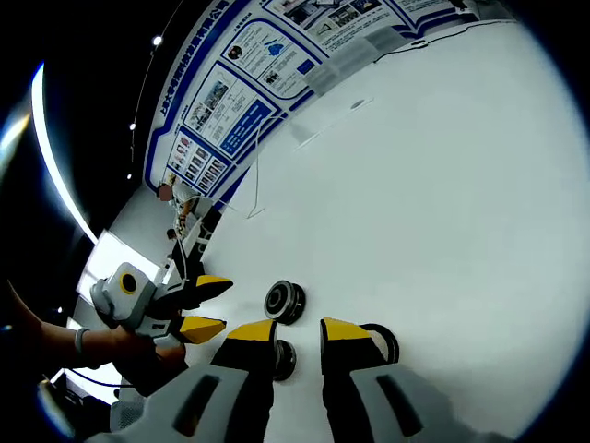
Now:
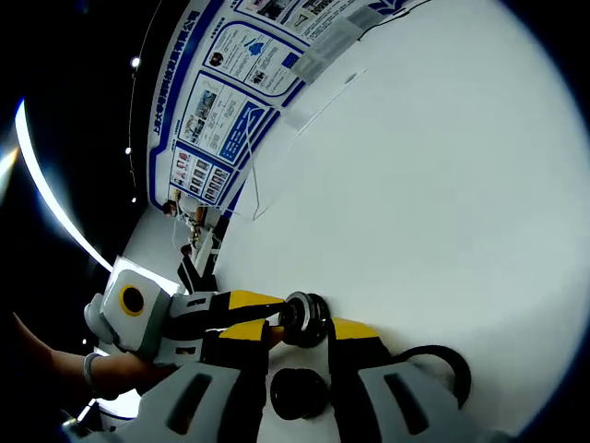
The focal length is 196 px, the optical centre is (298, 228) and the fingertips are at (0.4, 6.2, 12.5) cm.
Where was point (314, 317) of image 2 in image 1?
[293, 301]
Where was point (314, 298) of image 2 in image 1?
[296, 287]
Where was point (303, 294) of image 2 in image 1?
[288, 283]
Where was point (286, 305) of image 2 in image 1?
[273, 289]
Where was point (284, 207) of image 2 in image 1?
[280, 211]
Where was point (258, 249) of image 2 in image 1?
[251, 245]
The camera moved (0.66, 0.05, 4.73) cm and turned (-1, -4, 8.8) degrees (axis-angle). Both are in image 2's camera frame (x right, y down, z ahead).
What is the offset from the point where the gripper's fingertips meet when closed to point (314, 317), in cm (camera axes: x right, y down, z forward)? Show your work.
Match in image 1: (293, 301)
Lens distortion: too large to triangulate
Depth ≈ 12.0 cm
Right of the camera ≈ 1.0 cm
Down from the camera ≈ 5.9 cm
From the fingertips = (right, down, depth) − fingertips = (1.0, 5.9, 12.0) − (0.4, 6.2, 12.5) = (0.6, -0.3, -0.5) cm
Between the fingers? yes
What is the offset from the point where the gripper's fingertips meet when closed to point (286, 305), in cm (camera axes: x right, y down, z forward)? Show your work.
Match in image 1: (273, 289)
Lens distortion: small
With the camera's turn undone = (273, 289) rotated by (1, 4, -8.8) degrees = (296, 287)
Shift in y = 287 − 305 = -18 px
Pixels from centre = 287 − 228 = 59 px
Depth = (focal length × move down − pixels from centre × move ahead) / shift = (196 × 0.05 − 59 × 4.73) / (-18) = (9.8 − 279.07) / (-18) = -269.27 / (-18) = 15.0 cm
Right of the camera ≈ -1.0 cm
Down from the camera ≈ 6.2 cm
From the fingertips = (right, down, depth) − fingertips = (-1.0, 6.2, 15.0) − (0.4, 6.2, 12.5) = (-1.4, 0.0, 2.5) cm
Between the fingers? no
